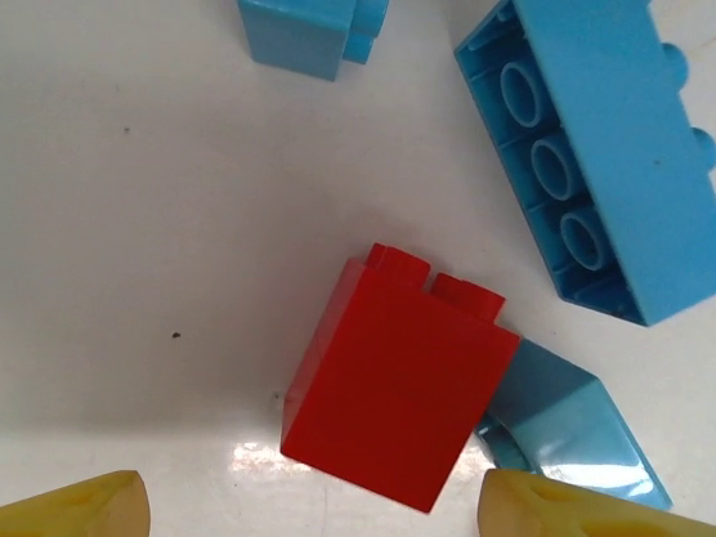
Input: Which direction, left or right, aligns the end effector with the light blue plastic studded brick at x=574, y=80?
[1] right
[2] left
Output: 1
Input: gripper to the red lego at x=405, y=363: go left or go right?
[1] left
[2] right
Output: 2
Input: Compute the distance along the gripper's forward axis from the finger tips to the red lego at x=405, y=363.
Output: 0.9cm.
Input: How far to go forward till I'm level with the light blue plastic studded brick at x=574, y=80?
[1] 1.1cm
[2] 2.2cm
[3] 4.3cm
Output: 2
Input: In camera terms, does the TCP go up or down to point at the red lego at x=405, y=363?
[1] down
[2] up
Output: 2
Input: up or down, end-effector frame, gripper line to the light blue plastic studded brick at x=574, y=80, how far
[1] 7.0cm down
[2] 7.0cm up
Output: 2
